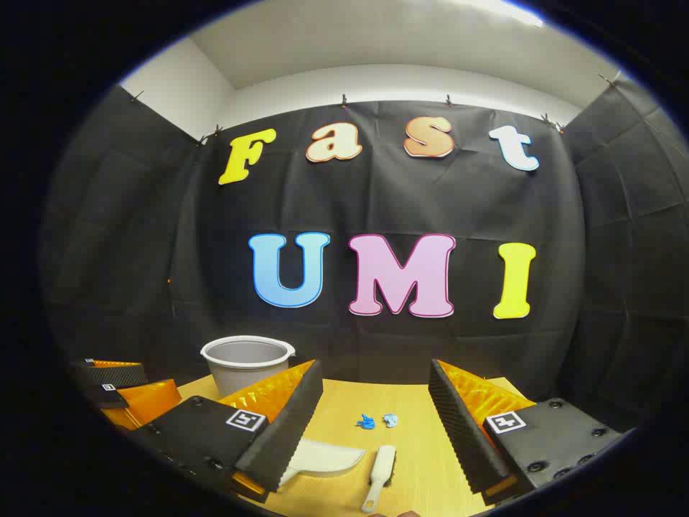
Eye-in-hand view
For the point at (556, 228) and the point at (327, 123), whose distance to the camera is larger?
The point at (327, 123)
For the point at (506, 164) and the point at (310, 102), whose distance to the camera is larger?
The point at (310, 102)
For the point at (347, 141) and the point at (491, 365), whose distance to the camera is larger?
The point at (347, 141)
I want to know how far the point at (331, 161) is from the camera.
88.2 cm
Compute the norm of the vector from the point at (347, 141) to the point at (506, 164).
70.4 cm
